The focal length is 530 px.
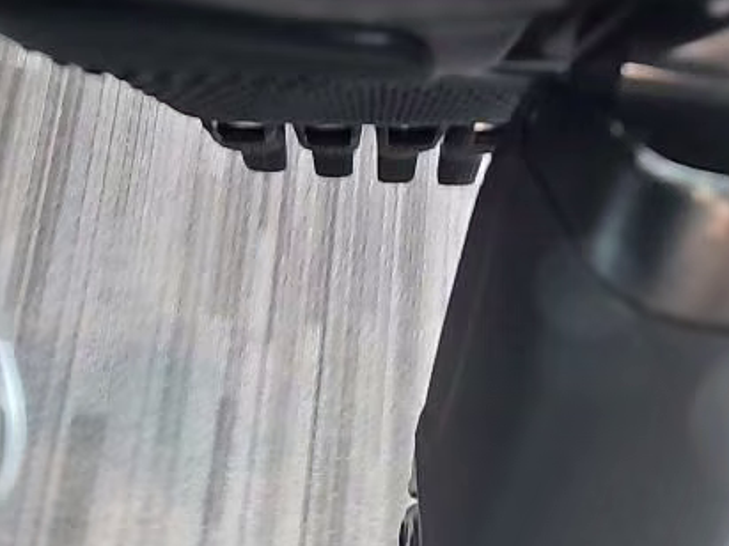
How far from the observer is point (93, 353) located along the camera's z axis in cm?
55.2

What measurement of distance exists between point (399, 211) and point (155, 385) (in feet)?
1.117

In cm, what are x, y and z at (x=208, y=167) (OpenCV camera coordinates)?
(-17.9, -12.1, 60.3)

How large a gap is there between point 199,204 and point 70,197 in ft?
0.425

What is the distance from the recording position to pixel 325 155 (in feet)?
0.415

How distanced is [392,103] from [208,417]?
56.7cm

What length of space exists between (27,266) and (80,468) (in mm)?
209

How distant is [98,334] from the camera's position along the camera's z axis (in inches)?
21.88

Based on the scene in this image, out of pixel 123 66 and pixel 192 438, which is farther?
pixel 192 438

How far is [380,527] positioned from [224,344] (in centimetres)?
27.2

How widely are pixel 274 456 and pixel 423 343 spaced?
0.214 m

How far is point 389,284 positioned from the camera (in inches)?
25.46

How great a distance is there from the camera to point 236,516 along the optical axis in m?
0.577

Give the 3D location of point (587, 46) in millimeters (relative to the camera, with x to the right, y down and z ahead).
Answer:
(21, -21, 48)

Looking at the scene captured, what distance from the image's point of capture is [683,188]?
3.9cm

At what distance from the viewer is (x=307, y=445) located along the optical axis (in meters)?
0.604

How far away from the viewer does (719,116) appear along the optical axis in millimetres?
45

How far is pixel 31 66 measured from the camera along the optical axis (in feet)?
1.865

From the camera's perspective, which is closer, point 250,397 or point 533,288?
point 533,288

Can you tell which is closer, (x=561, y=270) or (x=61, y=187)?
(x=561, y=270)

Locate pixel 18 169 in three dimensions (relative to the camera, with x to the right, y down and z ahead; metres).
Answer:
(-0.359, -0.109, 0.553)
